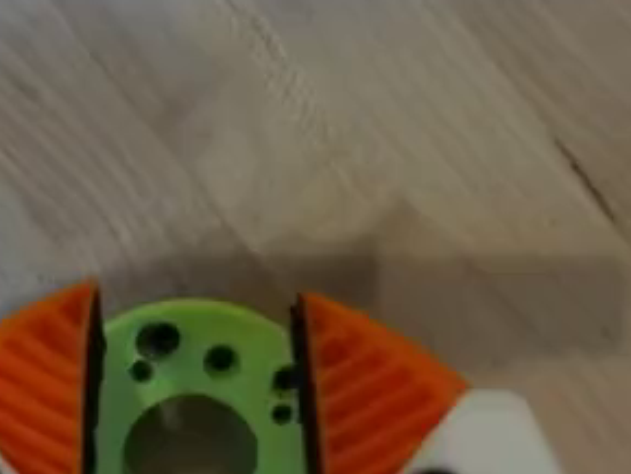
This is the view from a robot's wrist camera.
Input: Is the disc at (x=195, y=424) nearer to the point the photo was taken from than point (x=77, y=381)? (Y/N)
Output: N
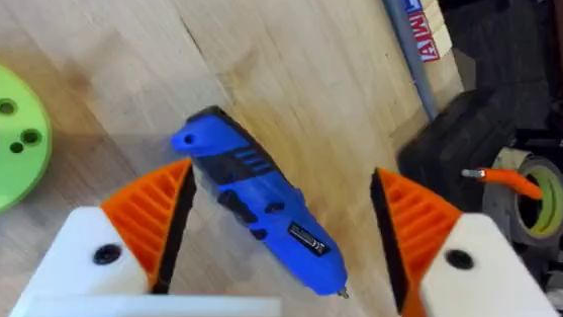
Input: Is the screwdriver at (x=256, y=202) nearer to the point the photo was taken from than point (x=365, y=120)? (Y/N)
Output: Y
